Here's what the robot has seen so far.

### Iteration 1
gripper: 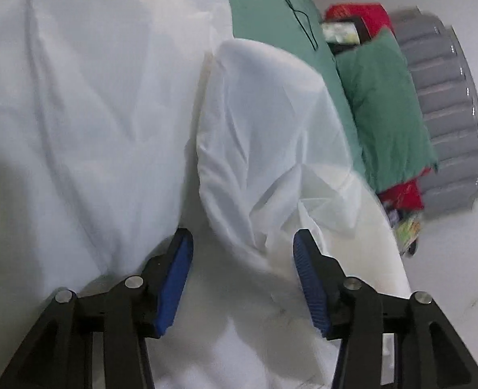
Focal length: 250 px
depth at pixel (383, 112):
85 centimetres
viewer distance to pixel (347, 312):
7 centimetres
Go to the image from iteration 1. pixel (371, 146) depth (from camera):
90 centimetres

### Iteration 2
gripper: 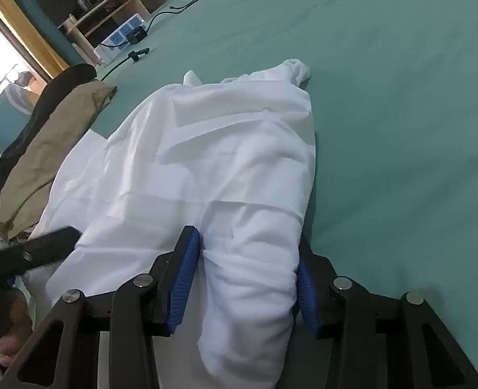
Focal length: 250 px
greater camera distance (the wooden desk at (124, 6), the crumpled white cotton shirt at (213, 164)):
The wooden desk
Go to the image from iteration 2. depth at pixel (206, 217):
11 centimetres
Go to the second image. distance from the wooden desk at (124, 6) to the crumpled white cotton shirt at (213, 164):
186 centimetres
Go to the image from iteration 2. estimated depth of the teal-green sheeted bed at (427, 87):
11 centimetres
